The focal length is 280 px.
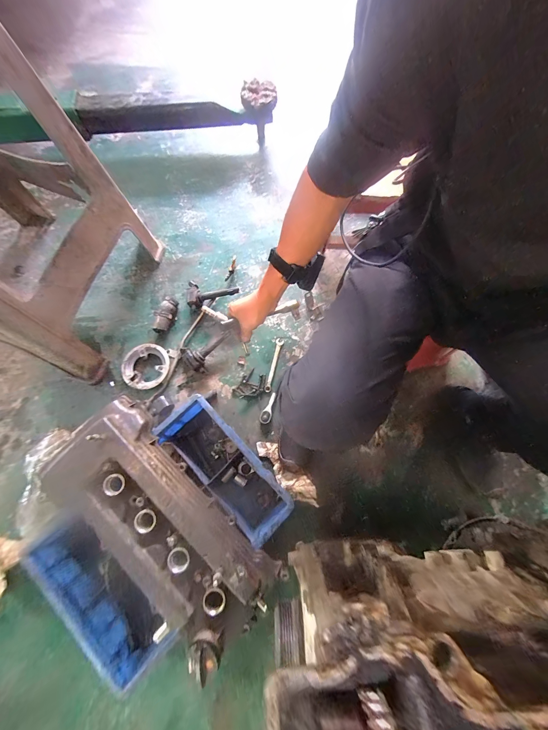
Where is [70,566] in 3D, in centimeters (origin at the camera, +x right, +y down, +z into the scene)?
(-41.2, 40.8, 56.2)

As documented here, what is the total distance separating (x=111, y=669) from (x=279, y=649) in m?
0.35

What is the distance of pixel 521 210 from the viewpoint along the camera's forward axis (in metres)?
0.37

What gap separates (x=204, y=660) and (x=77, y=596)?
29.9 centimetres

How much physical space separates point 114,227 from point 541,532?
3.380 ft

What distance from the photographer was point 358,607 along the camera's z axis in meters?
0.17

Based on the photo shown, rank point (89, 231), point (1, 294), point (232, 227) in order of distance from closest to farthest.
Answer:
point (1, 294) → point (89, 231) → point (232, 227)

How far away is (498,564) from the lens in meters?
0.42

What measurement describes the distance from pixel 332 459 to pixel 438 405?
0.949 ft

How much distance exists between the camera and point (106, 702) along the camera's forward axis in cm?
56.1

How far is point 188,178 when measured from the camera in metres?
0.89

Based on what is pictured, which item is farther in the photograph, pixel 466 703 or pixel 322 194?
pixel 322 194

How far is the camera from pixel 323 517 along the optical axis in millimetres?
658

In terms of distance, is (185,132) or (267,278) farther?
(185,132)

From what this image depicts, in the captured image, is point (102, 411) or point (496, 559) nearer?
point (496, 559)

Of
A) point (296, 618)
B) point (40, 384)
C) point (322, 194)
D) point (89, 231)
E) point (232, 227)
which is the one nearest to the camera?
point (322, 194)

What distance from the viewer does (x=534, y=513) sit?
62.7cm

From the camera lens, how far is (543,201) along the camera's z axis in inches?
13.92

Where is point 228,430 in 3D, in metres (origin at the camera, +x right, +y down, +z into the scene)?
(-0.112, 0.162, 0.682)

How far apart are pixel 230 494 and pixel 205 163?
1021mm

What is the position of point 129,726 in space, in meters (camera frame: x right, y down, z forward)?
(-0.279, 0.701, 0.538)

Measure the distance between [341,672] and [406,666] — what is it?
1.43 inches

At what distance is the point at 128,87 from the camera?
3.332 ft
